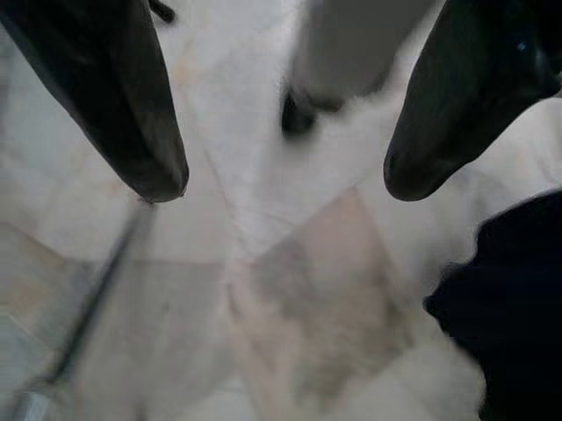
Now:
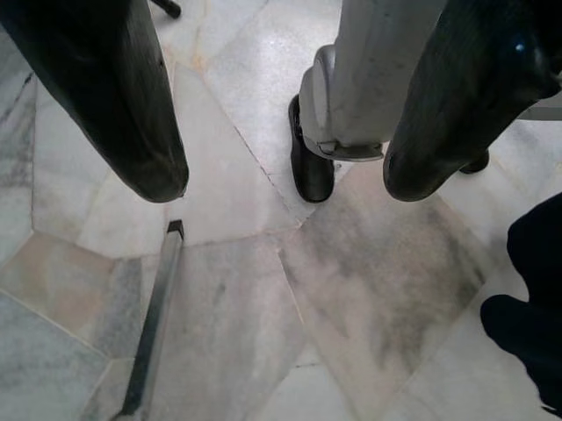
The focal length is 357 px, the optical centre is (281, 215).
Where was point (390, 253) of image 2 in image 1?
[330, 304]
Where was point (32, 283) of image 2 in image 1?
out of view
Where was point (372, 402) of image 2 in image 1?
out of view
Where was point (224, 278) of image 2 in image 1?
[169, 297]
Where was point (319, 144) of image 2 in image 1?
moved
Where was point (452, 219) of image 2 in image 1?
[397, 285]
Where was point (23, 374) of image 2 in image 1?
out of view
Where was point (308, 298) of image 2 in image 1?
[245, 331]
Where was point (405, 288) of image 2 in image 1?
[336, 339]
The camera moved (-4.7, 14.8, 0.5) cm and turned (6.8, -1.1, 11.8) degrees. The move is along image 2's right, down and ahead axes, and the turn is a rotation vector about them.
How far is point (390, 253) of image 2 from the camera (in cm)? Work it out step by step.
In image 1: (330, 304)
Lens distortion: small
Corrected for the turn = (330, 304) rotated by (-6.8, 1.1, -11.8) degrees = (361, 337)
Disparity in y = 337 - 253 = 84 px
Pixels from centre = 337 - 215 = 122 px
Depth = (focal length * move down - pixels from centre * move ahead) / disparity = (357 * 14.8 - 122 * 0.5) / 84 = (5283.6 - 61) / 84 = 5222.6 / 84 = 62.2 cm
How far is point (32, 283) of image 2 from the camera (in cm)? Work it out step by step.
In image 1: out of view, so can't triangulate
Depth ~ 59.8 cm
